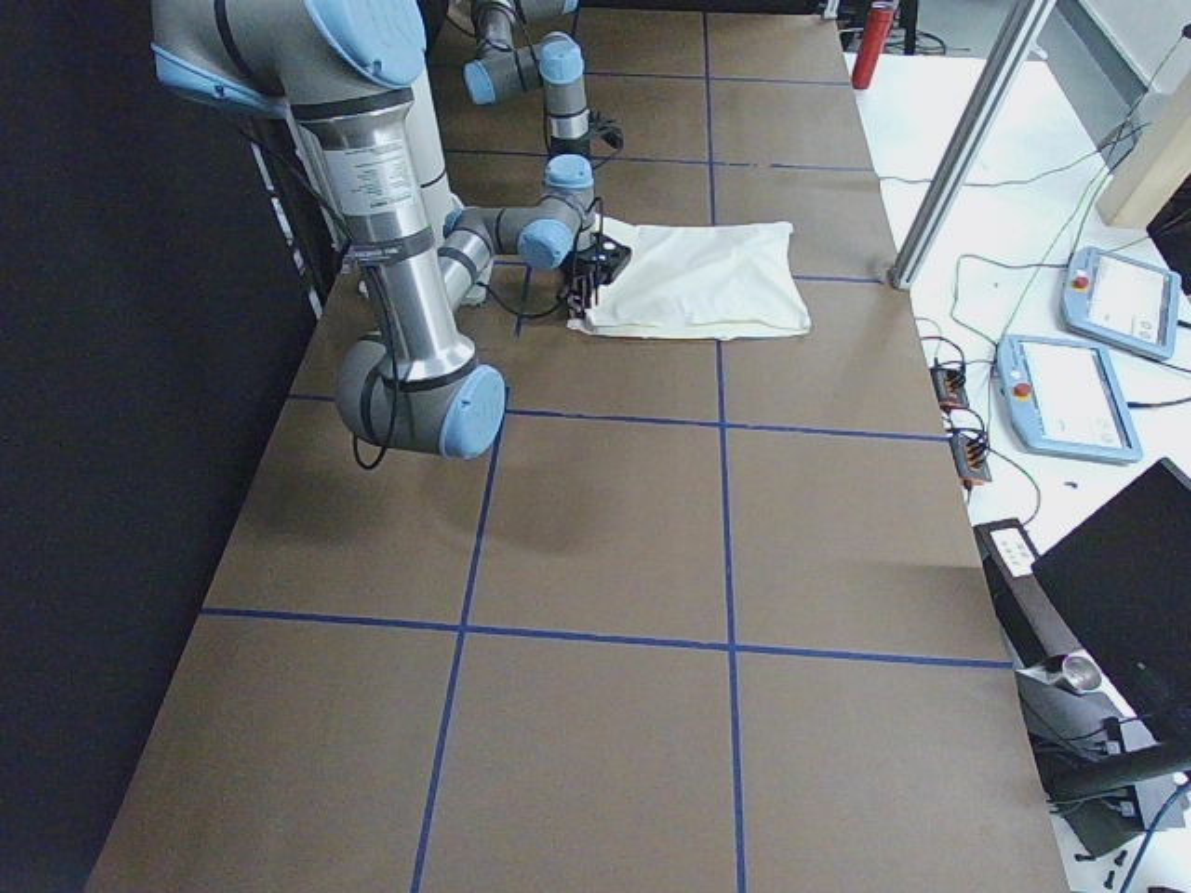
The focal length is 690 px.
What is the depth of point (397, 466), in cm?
118.6
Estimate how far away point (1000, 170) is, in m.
1.861
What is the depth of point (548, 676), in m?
0.982
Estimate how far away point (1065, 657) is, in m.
1.049
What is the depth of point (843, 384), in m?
1.291
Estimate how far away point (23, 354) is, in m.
0.732
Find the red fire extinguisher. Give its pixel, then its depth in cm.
(877, 28), 195.7 cm
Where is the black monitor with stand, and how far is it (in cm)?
(1121, 579), 86.7 cm
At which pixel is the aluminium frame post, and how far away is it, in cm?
(1020, 32), 101.8 cm
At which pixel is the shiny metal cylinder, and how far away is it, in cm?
(1078, 672), 106.4 cm
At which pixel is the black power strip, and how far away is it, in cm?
(970, 449), 128.3 cm
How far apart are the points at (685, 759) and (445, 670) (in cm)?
35.5
